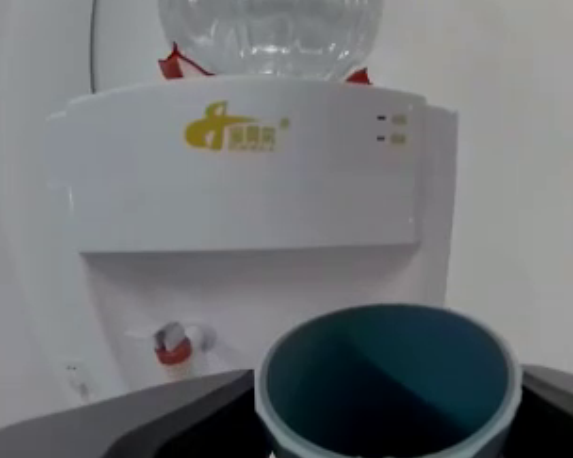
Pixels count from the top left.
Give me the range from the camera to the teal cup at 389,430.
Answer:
I'd say 9.7 cm.
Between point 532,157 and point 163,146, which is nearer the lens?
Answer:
Point 163,146 is closer to the camera.
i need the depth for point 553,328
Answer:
I'd estimate 49.5 cm.
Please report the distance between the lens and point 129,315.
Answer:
Approximately 22.5 cm.
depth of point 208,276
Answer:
Maybe 22.9 cm.
